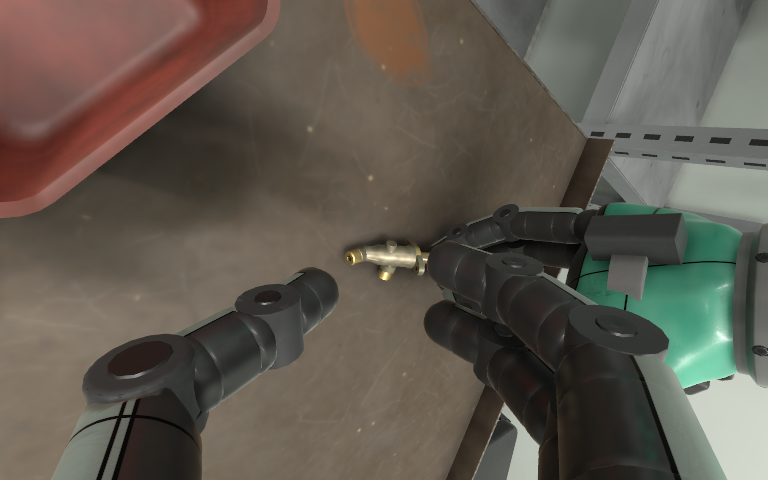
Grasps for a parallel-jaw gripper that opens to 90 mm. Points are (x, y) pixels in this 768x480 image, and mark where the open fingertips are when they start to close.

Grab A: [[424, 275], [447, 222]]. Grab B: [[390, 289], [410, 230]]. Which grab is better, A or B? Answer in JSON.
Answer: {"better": "B", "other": "misses"}

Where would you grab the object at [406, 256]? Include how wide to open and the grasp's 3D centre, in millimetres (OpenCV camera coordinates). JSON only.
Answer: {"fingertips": [[365, 213], [412, 280]], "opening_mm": 68, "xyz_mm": [5, 6, 228]}

